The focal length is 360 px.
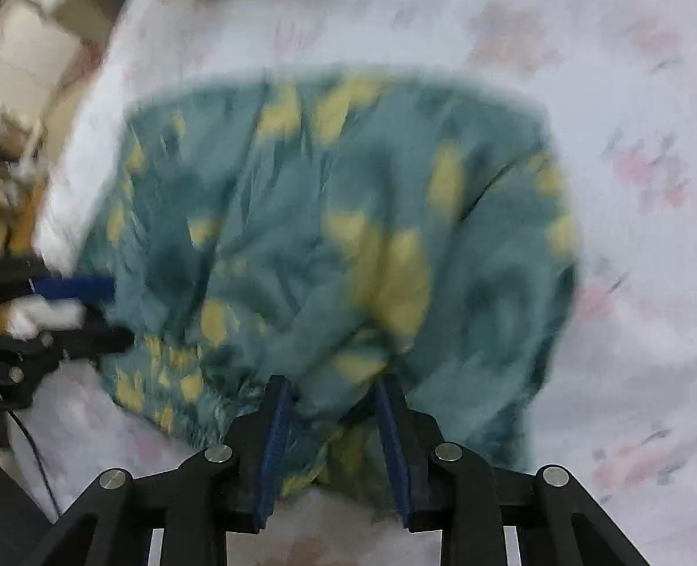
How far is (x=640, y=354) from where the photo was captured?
116 millimetres

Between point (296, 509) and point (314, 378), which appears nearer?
point (314, 378)

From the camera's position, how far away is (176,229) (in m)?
0.17

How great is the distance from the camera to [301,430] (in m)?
0.13

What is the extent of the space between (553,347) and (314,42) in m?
0.24

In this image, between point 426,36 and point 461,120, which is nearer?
point 461,120

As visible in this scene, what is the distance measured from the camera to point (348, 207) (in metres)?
0.14

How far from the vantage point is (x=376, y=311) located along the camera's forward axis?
0.13 meters

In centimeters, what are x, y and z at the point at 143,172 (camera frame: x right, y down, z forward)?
(-13.1, -7.2, 19.5)

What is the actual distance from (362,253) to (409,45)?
0.509 feet

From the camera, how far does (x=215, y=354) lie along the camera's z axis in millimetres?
148

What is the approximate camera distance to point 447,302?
12.5 cm

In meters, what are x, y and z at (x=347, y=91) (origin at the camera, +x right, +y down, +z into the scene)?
(0.000, -0.093, 0.155)

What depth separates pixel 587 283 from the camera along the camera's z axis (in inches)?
5.29

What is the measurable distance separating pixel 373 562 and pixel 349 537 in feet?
0.06

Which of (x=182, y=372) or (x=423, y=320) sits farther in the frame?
(x=182, y=372)

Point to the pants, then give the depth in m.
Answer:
(348, 233), 0.132 m
